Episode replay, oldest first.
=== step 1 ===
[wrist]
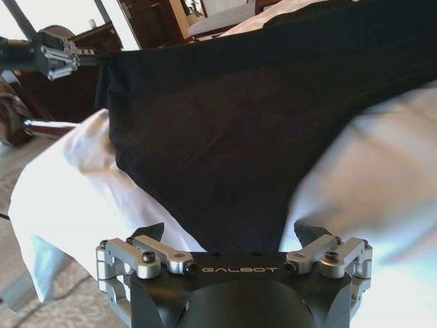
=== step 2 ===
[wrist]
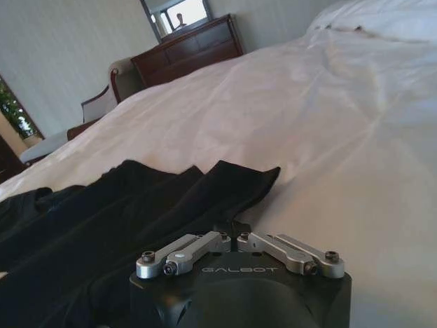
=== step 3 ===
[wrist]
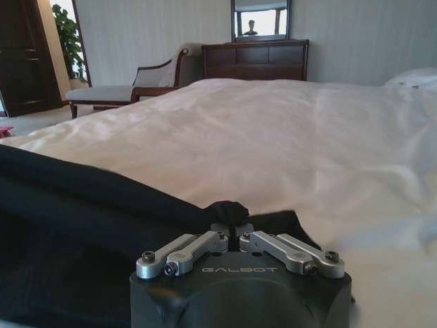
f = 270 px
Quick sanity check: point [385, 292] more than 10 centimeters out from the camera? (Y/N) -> Y
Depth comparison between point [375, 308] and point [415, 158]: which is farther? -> point [415, 158]
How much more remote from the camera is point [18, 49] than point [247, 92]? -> approx. 288.9 centimeters
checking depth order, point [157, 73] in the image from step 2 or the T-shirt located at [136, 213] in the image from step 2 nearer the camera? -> the T-shirt located at [136, 213] in the image from step 2
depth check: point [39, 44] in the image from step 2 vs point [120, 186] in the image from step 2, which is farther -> point [39, 44] in the image from step 2
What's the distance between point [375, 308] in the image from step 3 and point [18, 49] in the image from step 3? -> approx. 515.3 centimeters
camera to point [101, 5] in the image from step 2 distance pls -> approx. 313.5 centimeters
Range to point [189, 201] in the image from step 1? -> approx. 25.9 centimeters
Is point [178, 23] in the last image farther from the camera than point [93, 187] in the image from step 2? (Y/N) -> Y
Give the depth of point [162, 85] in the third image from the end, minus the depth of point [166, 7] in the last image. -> -303.6 centimeters
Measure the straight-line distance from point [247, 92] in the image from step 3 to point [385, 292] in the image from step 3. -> approx. 94.1 centimeters
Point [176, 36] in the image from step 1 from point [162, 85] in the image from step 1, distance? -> approx. 497.8 centimeters
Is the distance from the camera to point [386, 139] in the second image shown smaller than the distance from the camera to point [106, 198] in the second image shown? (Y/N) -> Y
